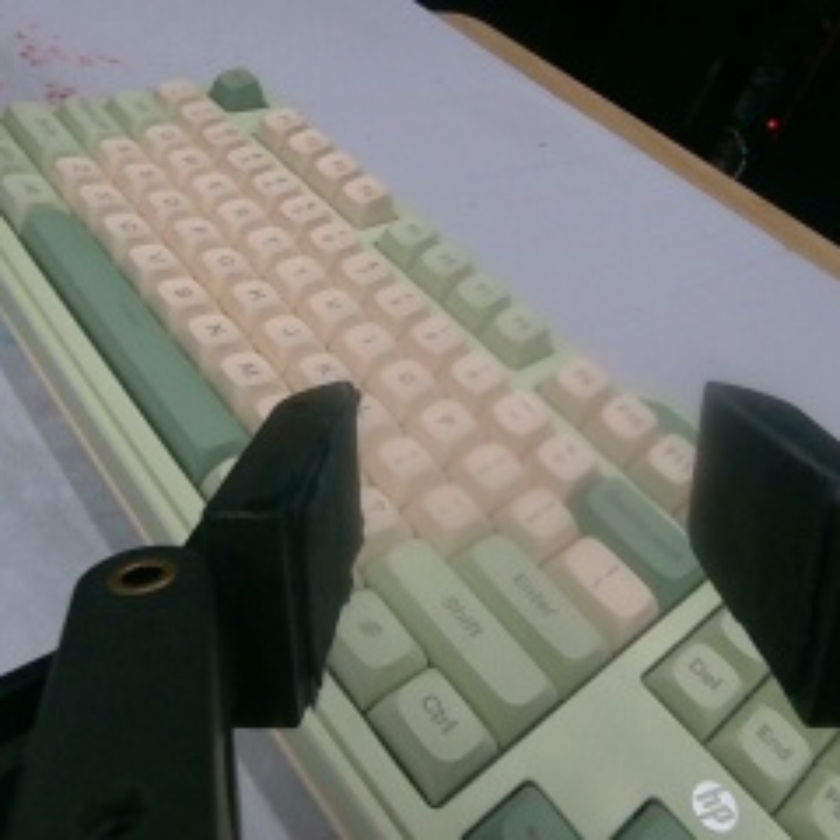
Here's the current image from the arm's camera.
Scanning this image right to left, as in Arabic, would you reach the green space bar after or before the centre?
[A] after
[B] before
[A]
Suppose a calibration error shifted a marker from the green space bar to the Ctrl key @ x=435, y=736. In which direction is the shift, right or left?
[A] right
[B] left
[A]
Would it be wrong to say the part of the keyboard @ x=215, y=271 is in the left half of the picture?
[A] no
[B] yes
[A]
